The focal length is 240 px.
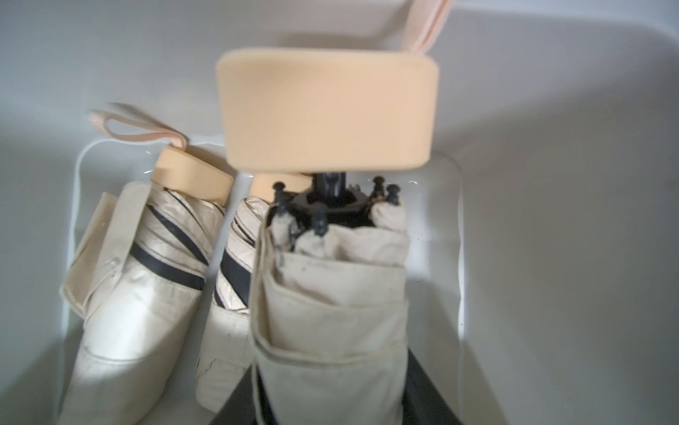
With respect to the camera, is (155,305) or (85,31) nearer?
(85,31)

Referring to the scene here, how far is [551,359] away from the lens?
0.10 meters

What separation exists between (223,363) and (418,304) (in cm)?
14.7

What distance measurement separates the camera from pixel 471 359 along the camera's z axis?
143 mm

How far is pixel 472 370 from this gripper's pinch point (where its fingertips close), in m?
0.10

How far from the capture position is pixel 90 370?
132 millimetres

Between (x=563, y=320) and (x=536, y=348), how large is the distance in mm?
19

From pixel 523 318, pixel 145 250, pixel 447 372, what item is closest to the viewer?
pixel 523 318

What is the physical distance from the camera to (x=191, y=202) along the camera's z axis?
5.98 inches

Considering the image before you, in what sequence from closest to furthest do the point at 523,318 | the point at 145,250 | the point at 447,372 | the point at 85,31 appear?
1. the point at 85,31
2. the point at 523,318
3. the point at 145,250
4. the point at 447,372

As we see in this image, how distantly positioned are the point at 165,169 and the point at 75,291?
0.271ft

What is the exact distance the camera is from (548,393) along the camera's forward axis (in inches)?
3.83

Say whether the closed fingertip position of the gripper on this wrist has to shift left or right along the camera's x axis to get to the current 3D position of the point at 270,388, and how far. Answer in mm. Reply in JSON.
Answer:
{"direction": "left", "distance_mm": 16}

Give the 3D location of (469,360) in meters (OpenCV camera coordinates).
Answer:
(0.083, 0.085, 0.144)

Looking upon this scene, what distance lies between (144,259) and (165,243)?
0.49 inches

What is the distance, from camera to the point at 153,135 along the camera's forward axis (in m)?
0.14

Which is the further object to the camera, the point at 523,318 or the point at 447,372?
the point at 447,372

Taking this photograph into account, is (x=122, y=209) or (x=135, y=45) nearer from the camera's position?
(x=135, y=45)

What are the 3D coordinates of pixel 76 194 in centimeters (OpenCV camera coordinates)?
(-16.6, -0.9, 15.3)

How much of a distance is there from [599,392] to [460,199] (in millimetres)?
102

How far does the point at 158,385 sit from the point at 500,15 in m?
0.24

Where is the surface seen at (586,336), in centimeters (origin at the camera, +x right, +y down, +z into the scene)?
(9.1, 4.3, 8.6)

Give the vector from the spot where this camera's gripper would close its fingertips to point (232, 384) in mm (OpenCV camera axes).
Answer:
(-66, 54, 58)

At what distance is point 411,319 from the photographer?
0.19m

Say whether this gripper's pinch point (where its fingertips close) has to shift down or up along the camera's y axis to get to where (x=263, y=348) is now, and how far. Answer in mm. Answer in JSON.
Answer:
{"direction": "up", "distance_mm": 19}

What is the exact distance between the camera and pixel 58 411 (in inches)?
5.82

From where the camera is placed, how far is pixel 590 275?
8.5 centimetres
